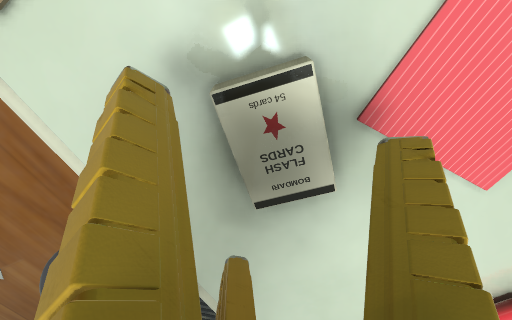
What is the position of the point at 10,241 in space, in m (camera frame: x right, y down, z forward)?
(-0.848, 0.281, 0.868)

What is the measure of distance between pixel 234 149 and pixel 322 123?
5.6 centimetres

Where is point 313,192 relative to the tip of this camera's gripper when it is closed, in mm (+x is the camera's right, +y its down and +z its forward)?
(37, 12, 39)

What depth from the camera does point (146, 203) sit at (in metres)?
0.06

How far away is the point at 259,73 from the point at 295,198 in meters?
0.09

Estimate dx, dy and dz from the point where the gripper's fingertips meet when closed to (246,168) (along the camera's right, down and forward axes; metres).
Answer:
(-0.009, -0.005, 0.030)

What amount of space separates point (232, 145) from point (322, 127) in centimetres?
5.6

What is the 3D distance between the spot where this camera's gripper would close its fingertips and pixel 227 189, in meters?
0.07

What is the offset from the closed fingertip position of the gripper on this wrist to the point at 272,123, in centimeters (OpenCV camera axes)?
(0.7, -3.2, 1.4)

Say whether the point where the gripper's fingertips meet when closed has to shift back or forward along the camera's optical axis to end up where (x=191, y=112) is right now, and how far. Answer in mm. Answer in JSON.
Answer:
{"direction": "forward", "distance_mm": 33}

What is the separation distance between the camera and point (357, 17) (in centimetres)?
14.0

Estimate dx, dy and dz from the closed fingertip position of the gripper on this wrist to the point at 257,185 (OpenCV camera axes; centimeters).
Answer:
(-0.2, 0.7, 3.6)

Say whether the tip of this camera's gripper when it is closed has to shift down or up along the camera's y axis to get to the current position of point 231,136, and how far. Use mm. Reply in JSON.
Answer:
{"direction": "up", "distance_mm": 25}

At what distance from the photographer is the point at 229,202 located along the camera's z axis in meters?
0.20

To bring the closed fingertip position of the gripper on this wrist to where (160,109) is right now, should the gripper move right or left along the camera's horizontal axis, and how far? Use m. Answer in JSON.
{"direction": "left", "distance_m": 0.038}

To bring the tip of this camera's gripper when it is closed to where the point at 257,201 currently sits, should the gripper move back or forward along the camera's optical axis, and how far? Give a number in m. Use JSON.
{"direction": "forward", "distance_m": 0.043}

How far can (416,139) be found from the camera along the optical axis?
0.362ft

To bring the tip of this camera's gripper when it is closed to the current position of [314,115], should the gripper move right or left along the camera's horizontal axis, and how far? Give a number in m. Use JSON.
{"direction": "right", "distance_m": 0.031}

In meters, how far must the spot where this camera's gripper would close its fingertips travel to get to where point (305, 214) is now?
0.09

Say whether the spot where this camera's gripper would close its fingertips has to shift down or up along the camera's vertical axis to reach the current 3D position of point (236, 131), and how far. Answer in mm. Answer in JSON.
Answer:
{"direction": "up", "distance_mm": 28}
